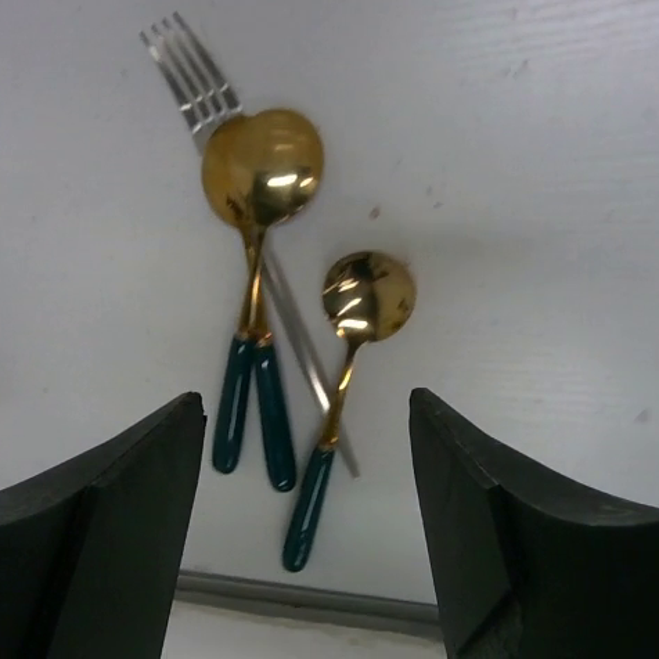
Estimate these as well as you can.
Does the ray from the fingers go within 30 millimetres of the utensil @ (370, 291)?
nope
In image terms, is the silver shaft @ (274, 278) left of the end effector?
yep
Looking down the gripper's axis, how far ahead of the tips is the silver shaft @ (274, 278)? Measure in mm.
102 millimetres
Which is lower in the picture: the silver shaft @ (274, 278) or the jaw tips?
the jaw tips
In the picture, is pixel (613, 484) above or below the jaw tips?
below
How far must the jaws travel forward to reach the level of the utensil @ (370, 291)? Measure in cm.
7.7 centimetres
